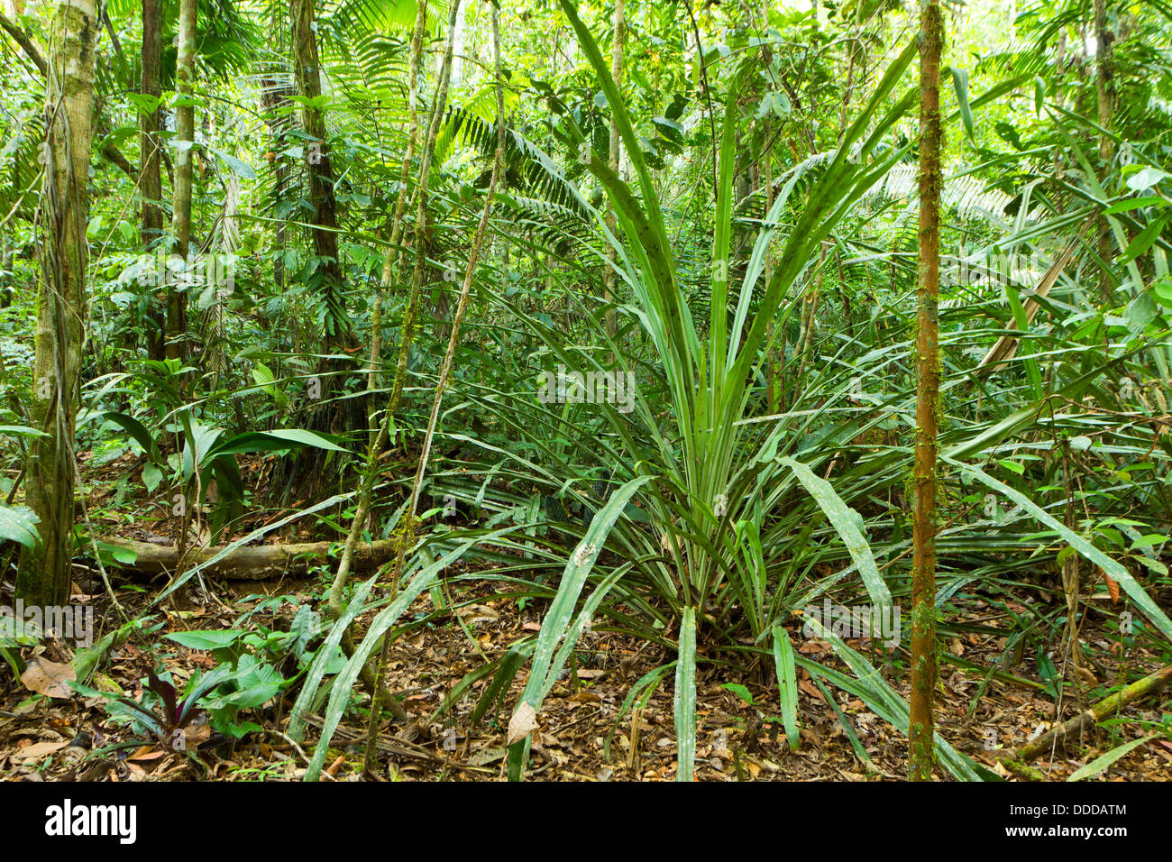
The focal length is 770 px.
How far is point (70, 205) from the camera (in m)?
3.01
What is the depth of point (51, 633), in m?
2.97
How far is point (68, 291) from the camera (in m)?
3.02
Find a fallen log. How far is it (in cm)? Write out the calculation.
Position in the image: (249, 557)
Endpoints: (104, 543), (394, 554)
Size in the image = √((394 − 104)² + (554 − 543)²) = 290 px
True size ≈ 149.3 cm
Distance = focal length × true size / size in the image = 770 × 149.3 / 290 = 396.4 cm
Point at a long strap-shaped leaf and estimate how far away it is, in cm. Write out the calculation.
Position in the image: (563, 619)
Endpoints: (508, 779), (633, 479)
Size in the image = √((633 − 508)² + (779 − 479)²) = 325 px
True size ≈ 83.6 cm
Distance = focal length × true size / size in the image = 770 × 83.6 / 325 = 198.1 cm
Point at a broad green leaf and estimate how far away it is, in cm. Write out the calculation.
Position in the image: (1106, 759)
Endpoints: (1066, 780), (1155, 733)
Size in the image = √((1155 − 1066)² + (780 − 733)²) = 101 px
True size ≈ 27.7 cm
Distance = focal length × true size / size in the image = 770 × 27.7 / 101 = 211.2 cm
